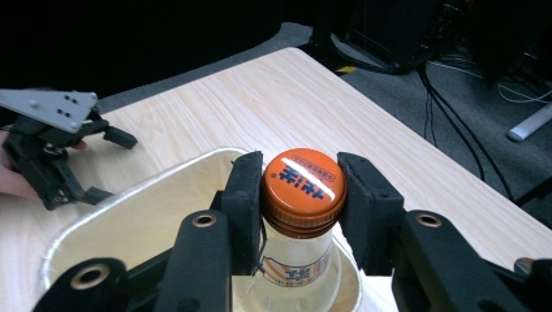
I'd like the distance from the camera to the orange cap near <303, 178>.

About 8.9 cm from the camera.

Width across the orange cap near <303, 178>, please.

Around 2.5 cm across.

